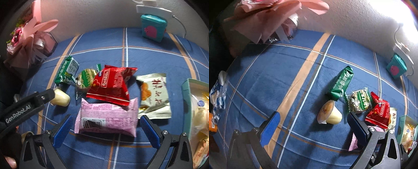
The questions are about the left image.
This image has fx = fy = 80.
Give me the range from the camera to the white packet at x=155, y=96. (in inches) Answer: 4.6
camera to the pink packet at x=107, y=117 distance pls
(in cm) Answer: 10.9
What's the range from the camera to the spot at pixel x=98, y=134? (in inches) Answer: 5.2
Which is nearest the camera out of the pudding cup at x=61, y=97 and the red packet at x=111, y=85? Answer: red packet
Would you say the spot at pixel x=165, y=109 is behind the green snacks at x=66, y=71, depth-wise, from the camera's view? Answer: No
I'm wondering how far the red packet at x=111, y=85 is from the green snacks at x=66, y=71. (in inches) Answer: 4.4
